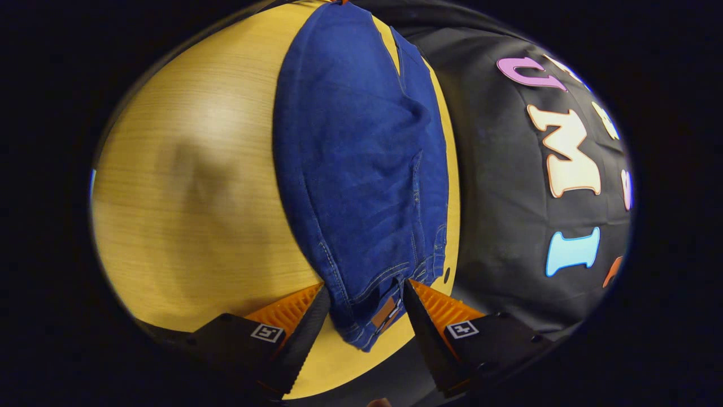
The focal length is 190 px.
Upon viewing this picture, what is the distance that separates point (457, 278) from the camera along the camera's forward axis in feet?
2.02

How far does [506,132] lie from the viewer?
45.5 cm

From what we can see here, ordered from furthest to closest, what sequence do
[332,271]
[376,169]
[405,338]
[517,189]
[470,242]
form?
[470,242]
[517,189]
[405,338]
[376,169]
[332,271]

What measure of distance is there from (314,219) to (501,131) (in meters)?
0.73

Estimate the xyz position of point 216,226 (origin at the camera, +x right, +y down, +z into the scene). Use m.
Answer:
(-0.088, 0.012, 0.082)

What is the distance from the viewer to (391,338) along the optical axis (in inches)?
9.32

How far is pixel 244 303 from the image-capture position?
0.08m

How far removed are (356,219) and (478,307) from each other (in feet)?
2.47

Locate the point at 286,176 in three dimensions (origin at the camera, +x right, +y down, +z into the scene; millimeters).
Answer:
(-52, -24, 114)

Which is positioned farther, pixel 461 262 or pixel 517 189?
pixel 461 262

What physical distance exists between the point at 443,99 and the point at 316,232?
83.1 centimetres

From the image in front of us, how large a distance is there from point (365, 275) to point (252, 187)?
139 millimetres

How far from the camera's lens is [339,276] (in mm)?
148

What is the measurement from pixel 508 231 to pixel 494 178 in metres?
0.22

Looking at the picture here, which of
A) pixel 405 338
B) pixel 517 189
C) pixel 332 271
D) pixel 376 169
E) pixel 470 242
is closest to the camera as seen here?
pixel 332 271

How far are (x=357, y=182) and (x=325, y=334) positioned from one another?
0.18 m

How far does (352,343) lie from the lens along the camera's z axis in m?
0.16

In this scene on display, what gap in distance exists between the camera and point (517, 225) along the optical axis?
451 millimetres

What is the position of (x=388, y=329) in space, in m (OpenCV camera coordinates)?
(0.043, 0.219, 0.227)

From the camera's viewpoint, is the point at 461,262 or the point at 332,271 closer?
the point at 332,271

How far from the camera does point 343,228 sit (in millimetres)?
157

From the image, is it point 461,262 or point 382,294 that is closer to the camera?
point 382,294

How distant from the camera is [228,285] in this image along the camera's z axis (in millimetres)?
81
